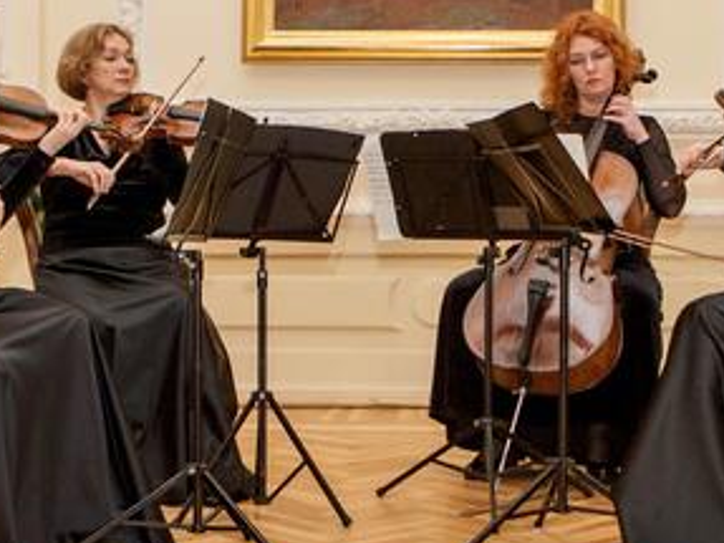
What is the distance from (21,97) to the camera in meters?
3.54

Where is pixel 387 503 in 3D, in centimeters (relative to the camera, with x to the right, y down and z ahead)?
(7, 61, 384)

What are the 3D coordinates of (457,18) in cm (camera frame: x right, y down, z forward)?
(37, -98, 556)

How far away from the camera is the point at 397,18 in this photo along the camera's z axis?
5576 mm

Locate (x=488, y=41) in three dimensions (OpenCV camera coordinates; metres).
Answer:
(0.49, -0.89, 5.53)

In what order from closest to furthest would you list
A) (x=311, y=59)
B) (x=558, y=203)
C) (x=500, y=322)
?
1. (x=558, y=203)
2. (x=500, y=322)
3. (x=311, y=59)

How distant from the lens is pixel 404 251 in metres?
5.61

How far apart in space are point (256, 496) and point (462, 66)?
2.34 m

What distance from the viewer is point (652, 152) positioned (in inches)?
160

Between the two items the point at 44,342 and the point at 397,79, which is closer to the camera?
the point at 44,342

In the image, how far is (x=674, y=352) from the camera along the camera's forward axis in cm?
321

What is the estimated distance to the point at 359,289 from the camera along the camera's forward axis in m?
5.60

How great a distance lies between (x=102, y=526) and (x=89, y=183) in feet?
3.36

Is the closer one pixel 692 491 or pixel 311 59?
pixel 692 491

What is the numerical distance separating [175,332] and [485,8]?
2.33 m

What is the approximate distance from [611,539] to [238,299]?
249cm

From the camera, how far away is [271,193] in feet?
10.6

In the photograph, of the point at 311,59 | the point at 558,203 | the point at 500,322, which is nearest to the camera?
the point at 558,203

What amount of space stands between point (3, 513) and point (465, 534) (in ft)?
3.69

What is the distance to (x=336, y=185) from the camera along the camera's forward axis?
10.7 ft

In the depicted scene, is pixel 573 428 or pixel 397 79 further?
pixel 397 79

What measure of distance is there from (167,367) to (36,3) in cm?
236

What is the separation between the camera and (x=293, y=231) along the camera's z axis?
3.24 m
